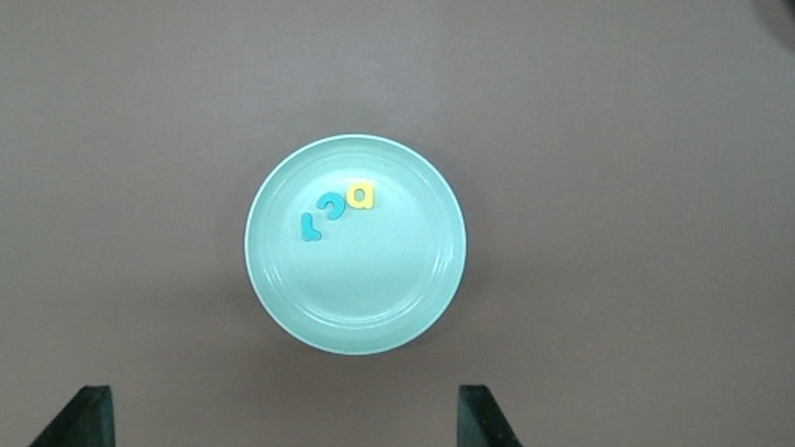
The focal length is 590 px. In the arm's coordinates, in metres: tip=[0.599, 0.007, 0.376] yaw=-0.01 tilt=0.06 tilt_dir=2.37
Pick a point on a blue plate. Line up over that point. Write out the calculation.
Blue plate: at (355, 224)
Going straight down, the gripper lands at: (330, 224)
Gap right in the image ≈ 0.023 m
Gap up in the image ≈ 0.000 m
Image right, in the arm's axes = (cos(yaw), sin(yaw)) = (cos(-0.01), sin(-0.01)) = (1.000, -0.010)
Image up, in the arm's axes = (-sin(yaw), cos(yaw)) = (0.010, 1.000)
Move = gap right × image right + gap up × image up = 0.023 × (1.000, -0.010) + 0.000 × (0.010, 1.000) = (0.023, 0.000) m
Target = tip + move = (0.599, 0.007) + (0.023, 0.000) = (0.622, 0.007) m
Distance to move = √(0.023² + 0.000²) = 0.023 m
Lined up before the move (within 0.02 m)? 0.023 ≥ 0.02, so no
